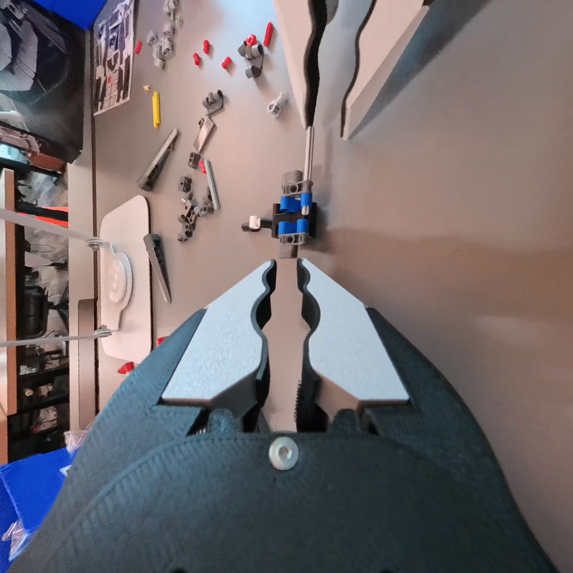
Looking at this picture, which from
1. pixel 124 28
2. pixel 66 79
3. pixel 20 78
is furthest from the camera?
pixel 66 79

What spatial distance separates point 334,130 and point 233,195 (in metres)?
0.104

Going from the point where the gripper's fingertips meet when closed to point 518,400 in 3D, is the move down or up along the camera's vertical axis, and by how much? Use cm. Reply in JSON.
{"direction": "down", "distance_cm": 6.7}

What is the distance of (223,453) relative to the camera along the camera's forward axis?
0.049 meters

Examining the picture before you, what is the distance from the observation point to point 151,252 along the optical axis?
28.7cm

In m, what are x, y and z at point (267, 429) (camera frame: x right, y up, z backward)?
(-0.016, -0.115, -0.194)

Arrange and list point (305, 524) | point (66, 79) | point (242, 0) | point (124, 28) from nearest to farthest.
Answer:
point (305, 524) < point (242, 0) < point (124, 28) < point (66, 79)

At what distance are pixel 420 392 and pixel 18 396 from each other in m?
2.088

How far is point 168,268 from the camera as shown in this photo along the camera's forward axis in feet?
0.945

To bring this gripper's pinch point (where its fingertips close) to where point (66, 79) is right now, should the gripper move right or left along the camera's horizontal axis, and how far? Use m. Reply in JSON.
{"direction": "left", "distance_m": 0.413}

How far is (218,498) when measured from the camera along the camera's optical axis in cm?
4.3

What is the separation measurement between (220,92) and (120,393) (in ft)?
0.877

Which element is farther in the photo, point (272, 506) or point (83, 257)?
point (83, 257)

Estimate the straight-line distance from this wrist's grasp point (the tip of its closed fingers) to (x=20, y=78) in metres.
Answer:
0.615

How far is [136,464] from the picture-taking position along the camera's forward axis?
0.048 meters

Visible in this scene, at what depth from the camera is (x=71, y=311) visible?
514 millimetres

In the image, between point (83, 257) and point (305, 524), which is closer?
point (305, 524)

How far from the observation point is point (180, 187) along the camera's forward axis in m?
0.260

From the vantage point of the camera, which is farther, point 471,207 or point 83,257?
point 83,257

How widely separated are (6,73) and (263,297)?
25.21 inches

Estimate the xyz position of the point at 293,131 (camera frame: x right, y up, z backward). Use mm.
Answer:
(5, 119, -184)

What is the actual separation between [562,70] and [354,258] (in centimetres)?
11.7

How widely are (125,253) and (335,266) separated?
32.9cm

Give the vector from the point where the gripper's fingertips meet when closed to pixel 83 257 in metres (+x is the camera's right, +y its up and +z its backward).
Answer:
(-0.400, 0.041, -0.321)

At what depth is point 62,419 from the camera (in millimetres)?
3297

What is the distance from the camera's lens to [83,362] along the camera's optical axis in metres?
0.469

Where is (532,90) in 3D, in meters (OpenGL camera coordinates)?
(0.110, 0.088, -0.108)
